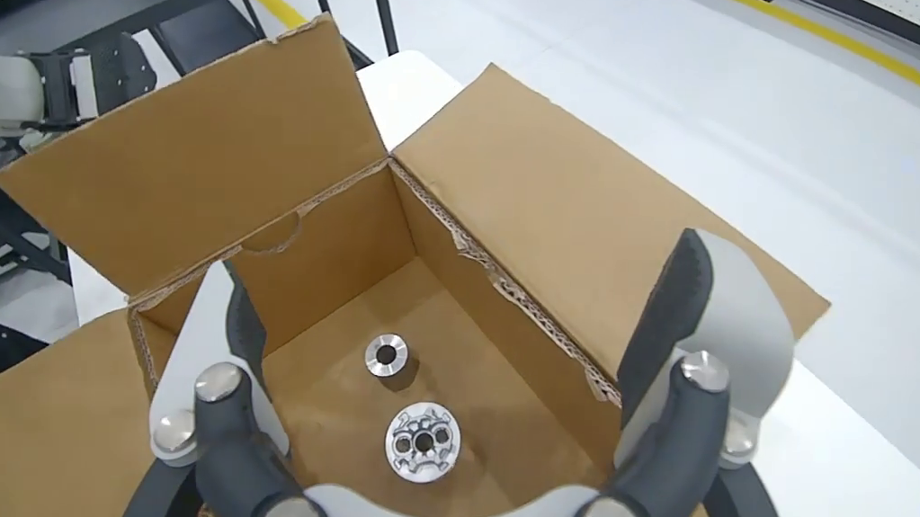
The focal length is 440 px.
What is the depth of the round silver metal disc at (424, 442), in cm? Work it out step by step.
Actual size ≈ 5.8 cm
Endpoints: (385, 442), (460, 442)
Size in pixels = 460 - 385 = 75 px
Depth = focal length * actual size / size in pixels = 440 * 5.8 / 75 = 34.0 cm
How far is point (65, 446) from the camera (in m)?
0.250
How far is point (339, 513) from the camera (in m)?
0.064
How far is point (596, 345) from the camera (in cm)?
26.5
